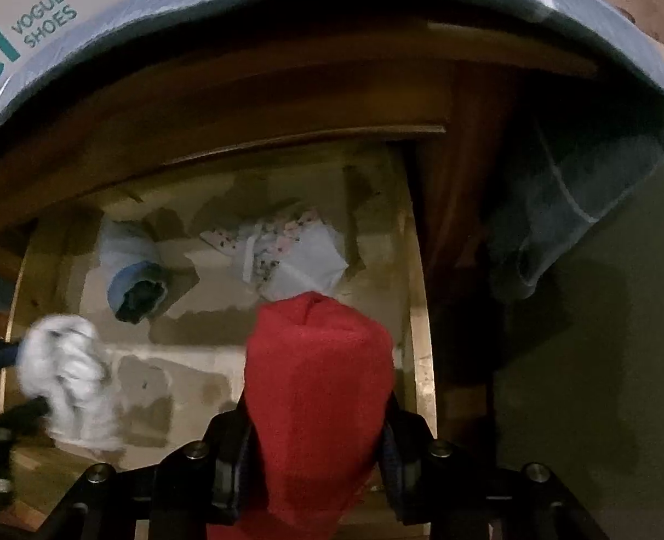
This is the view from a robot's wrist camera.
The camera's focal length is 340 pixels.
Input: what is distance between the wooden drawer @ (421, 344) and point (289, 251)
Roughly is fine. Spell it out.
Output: Eleven centimetres.
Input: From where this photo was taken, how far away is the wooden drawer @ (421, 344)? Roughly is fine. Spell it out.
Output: Seventeen centimetres.
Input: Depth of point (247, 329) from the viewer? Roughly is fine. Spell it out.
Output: Twenty-five centimetres.
